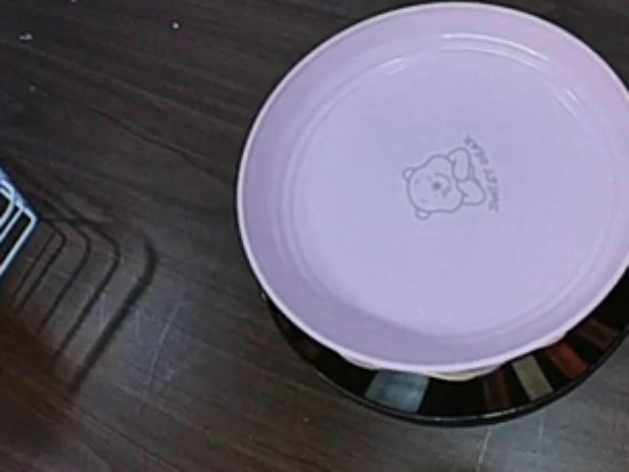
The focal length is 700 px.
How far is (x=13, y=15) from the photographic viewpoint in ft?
1.777

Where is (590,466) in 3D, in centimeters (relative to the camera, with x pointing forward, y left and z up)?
(32.5, -13.6, -12.1)

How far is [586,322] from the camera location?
33.0cm

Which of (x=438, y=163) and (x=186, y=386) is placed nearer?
(x=438, y=163)

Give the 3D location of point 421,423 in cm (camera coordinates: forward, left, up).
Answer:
(34.8, -5.3, -9.7)

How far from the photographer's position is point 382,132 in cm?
36.0

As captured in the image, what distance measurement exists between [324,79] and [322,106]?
0.048 ft

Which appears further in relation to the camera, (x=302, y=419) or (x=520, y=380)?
(x=302, y=419)

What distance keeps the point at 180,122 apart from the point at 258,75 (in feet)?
0.199

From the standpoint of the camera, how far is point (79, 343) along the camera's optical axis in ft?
1.369

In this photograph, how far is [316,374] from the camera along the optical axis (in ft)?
1.151

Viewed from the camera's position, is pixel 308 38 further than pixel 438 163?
Yes

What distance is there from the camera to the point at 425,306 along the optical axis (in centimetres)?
31.9

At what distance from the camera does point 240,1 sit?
1.593 feet

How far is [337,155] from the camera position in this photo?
1.183ft

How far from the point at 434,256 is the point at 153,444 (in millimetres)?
194

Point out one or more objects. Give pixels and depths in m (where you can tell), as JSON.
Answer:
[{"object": "light pink plate", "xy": [444, 182], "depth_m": 0.341}, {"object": "dark brown plate", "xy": [465, 388]}]

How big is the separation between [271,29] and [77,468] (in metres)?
0.310
